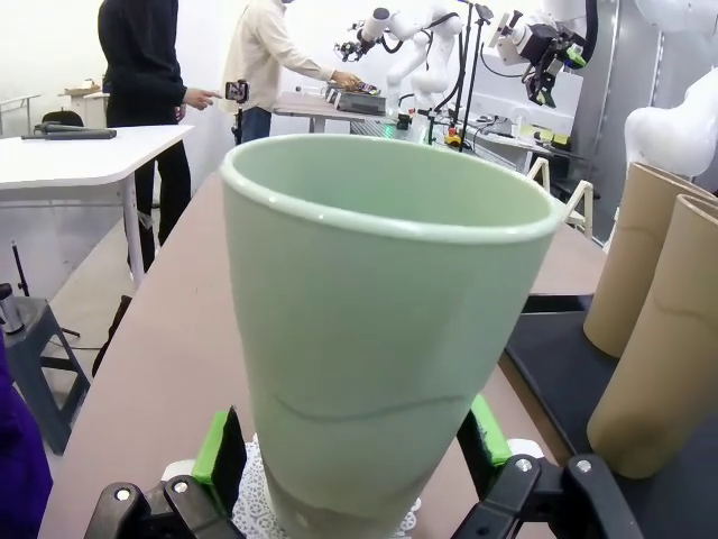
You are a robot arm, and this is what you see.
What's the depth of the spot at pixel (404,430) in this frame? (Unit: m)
About 0.091 meters
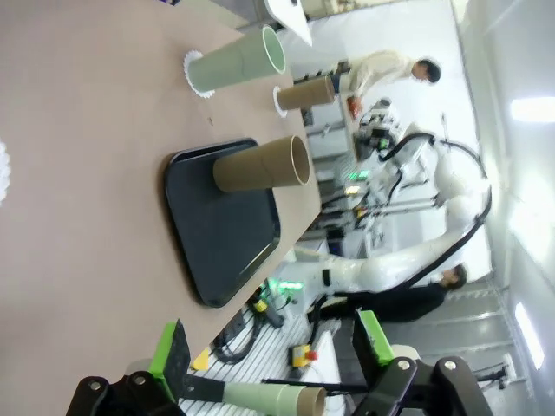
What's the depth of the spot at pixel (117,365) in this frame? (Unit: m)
About 0.315 meters
